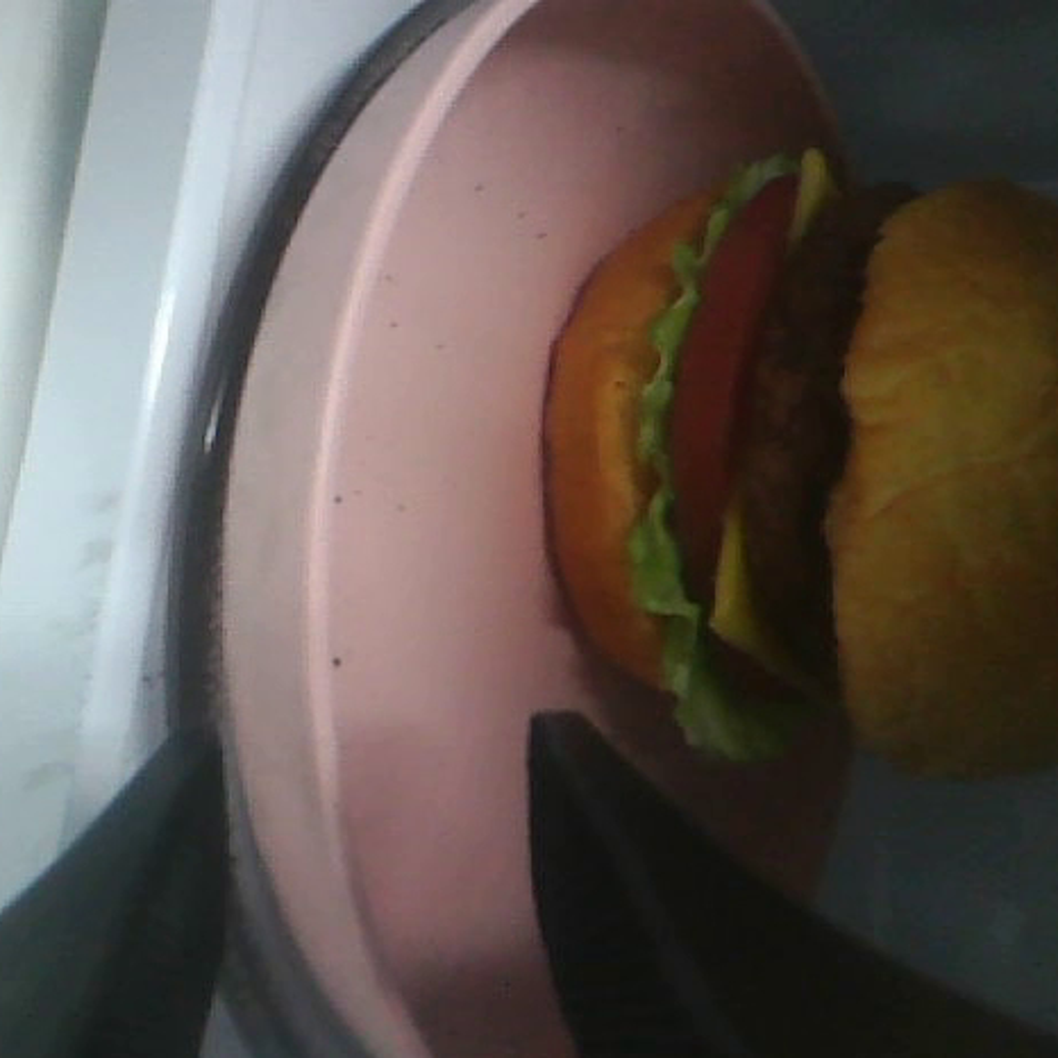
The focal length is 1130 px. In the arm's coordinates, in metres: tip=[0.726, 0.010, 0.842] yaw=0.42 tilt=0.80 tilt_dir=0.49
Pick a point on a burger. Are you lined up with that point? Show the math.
Burger: at (773, 455)
Where the gripper would land, going straight down: (259, 741)
Offset right in the image ≈ 0.098 m
Offset up in the image ≈ 0.019 m
Image right, in the arm's axes = (cos(yaw), sin(yaw)) = (cos(0.42), sin(0.42)) = (0.913, 0.408)
Image up, in the arm's axes = (-sin(yaw), cos(yaw)) = (-0.408, 0.913)
Move = offset right · image right + offset up · image up = 0.098 · (0.913, 0.408) + 0.019 · (-0.408, 0.913) = (0.082, 0.057) m
Goal = tip + move = (0.726, 0.010) + (0.082, 0.057) = (0.808, 0.067) m
Distance to move = √(0.082² + 0.057²) = 0.100 m
Lined up (within 0.02 m)? 0.100 ≥ 0.02, so no
